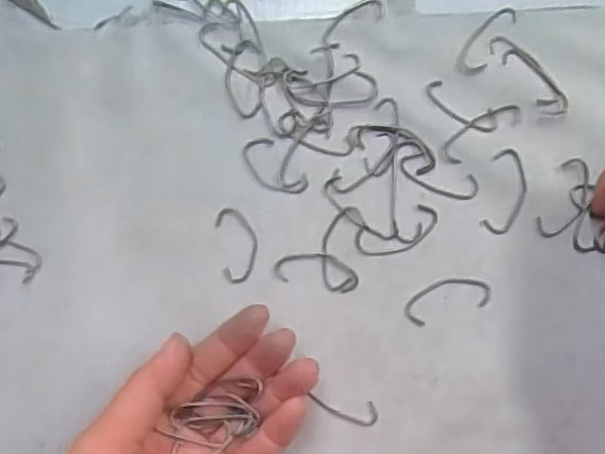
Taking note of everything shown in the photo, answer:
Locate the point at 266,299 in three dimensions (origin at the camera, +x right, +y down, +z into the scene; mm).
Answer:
(-16, 33, 304)

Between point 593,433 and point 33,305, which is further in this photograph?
point 33,305

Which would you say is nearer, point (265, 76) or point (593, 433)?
point (593, 433)

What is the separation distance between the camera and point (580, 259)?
0.29 meters

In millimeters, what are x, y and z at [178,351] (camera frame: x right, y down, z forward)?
(-51, 51, 274)

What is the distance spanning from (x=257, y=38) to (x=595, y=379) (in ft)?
0.72

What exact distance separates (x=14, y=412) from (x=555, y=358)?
0.811 ft

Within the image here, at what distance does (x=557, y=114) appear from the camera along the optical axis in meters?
0.30

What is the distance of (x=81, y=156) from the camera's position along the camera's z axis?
12.74 inches

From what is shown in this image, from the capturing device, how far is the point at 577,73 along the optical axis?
11.82 inches

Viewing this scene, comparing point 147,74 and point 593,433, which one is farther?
point 147,74

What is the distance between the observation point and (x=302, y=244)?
0.31m

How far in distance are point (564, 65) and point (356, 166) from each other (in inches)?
4.19

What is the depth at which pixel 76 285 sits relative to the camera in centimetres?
31.6

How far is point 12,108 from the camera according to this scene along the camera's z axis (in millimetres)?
328

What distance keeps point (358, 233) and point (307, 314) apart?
0.143 feet

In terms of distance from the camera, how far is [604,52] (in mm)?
300

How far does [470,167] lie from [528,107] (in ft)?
0.13

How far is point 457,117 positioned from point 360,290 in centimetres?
9.1

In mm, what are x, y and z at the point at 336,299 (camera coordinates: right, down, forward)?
(15, 33, 301)

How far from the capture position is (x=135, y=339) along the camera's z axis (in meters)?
0.31
